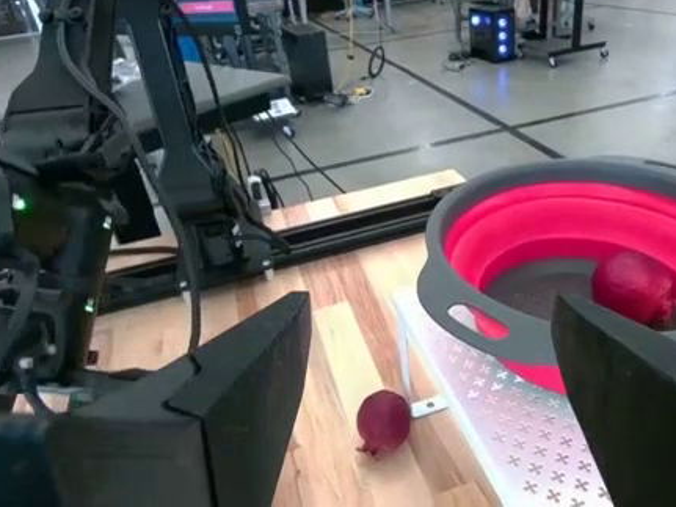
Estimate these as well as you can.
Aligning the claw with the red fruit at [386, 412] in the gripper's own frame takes 0.9 cm left and 24.1 cm down.
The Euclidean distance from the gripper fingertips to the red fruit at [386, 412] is 34.6 cm.
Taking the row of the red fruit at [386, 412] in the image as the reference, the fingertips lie above it.
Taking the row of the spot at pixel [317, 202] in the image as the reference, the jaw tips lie below it.
